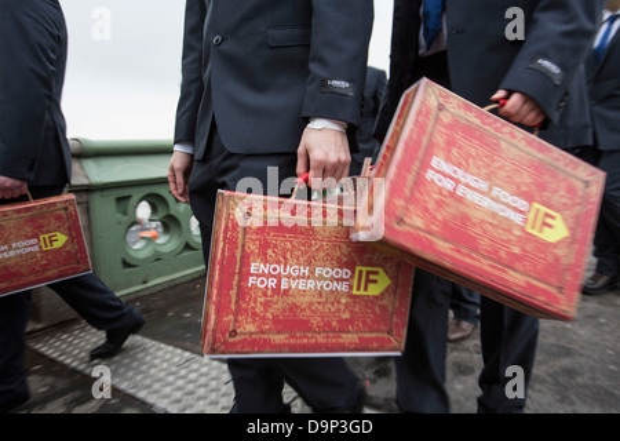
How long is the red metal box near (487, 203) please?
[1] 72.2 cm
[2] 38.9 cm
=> 2
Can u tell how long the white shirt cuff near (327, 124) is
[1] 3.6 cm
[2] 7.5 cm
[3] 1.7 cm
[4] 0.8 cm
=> 2
